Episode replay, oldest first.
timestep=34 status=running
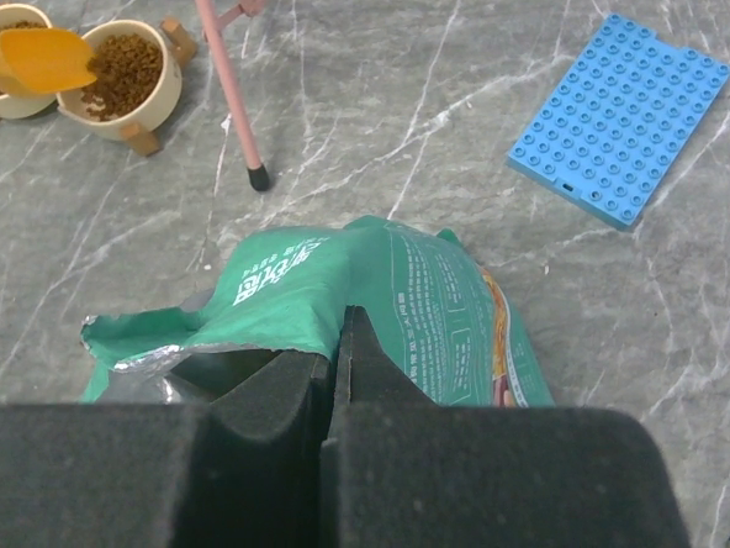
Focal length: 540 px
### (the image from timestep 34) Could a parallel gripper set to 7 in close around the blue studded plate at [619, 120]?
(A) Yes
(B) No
(A) Yes

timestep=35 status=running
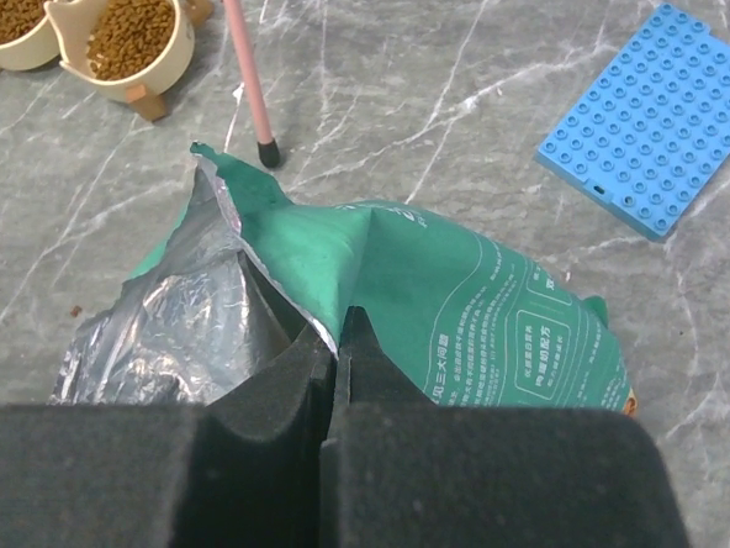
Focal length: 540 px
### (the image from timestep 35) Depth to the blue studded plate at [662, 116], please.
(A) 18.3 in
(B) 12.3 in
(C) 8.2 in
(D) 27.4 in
(A) 18.3 in

